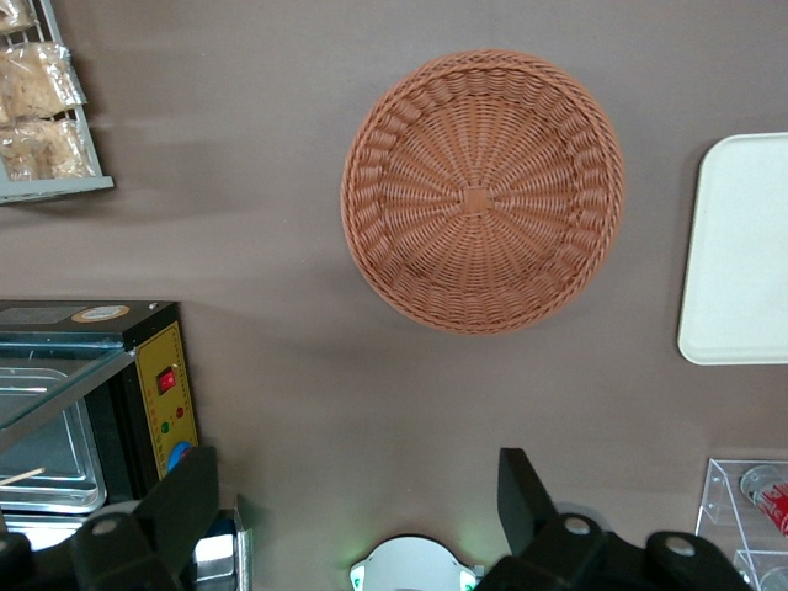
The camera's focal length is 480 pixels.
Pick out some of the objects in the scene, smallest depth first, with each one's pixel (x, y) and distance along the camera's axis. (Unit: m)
black yellow toaster oven: [95, 397], 0.515 m
packaged bread: [40, 79], 0.516 m
gray rack: [46, 28], 0.520 m
packaged bread: [32, 149], 0.531 m
round wicker basket: [483, 191], 0.538 m
clear plastic tray: [72, 482], 0.555 m
white rectangular tray: [735, 308], 0.562 m
clear plastic tray: [727, 518], 0.648 m

